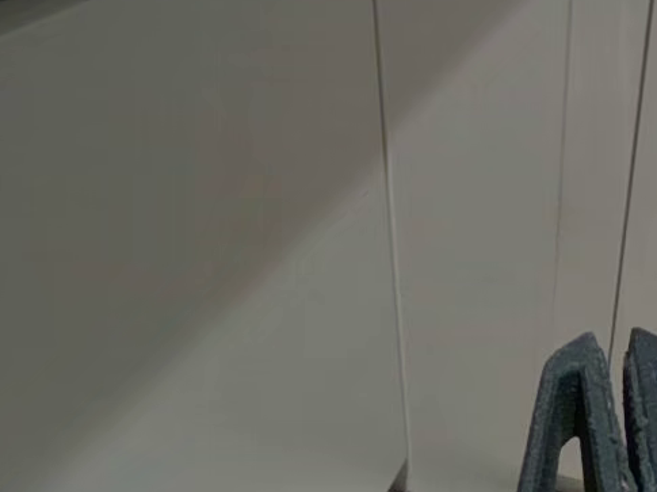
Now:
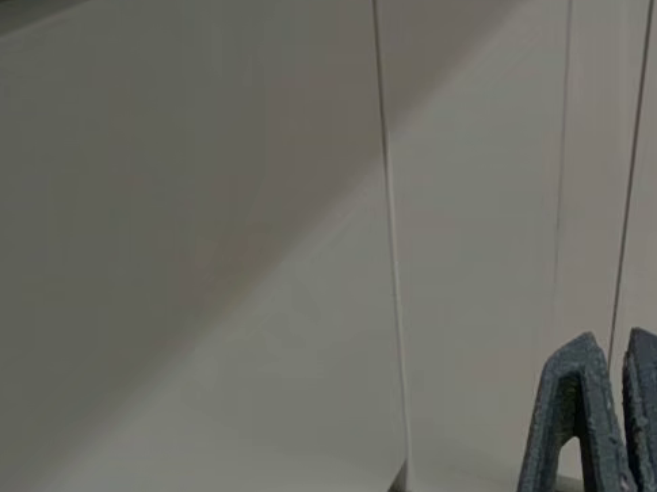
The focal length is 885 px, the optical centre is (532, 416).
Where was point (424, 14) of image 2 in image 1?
[424, 13]
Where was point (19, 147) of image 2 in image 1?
[16, 146]
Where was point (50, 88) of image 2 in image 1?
[47, 88]
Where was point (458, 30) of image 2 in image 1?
[458, 29]
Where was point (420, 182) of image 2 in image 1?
[420, 181]
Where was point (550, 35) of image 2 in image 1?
[550, 34]
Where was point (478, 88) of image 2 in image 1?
[478, 87]
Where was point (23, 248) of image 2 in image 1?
[20, 249]
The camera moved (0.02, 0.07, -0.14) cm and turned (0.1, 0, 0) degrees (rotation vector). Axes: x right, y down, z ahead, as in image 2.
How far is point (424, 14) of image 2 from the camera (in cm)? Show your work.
Same point in image 1: (424, 13)
Lens distortion: small
Corrected for the turn = (424, 13) rotated by (-0.1, 0, 0) degrees = (424, 15)
Parallax in y = 15 - 14 = 1 px, too small to triangulate
Depth ≈ 41.5 cm
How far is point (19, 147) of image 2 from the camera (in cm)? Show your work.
Same point in image 1: (16, 146)
Lens distortion: small
Corrected for the turn = (16, 146) rotated by (-0.1, 0, 0) degrees = (16, 148)
Parallax in x = 16 - 19 = -3 px, too small to triangulate
Depth ≈ 21.1 cm
